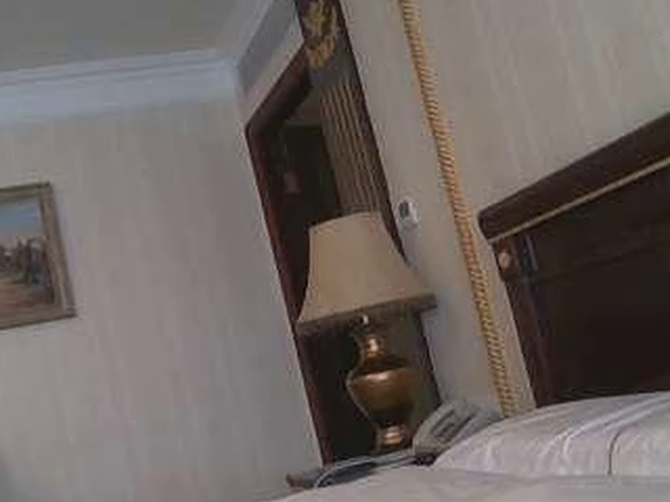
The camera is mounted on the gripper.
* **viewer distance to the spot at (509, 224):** 2.12 m
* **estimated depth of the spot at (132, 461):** 3.43 m
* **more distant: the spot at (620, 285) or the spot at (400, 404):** the spot at (400, 404)
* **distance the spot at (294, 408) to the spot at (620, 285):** 2.18 m
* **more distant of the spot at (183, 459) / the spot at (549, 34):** the spot at (183, 459)
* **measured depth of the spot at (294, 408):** 3.75 m
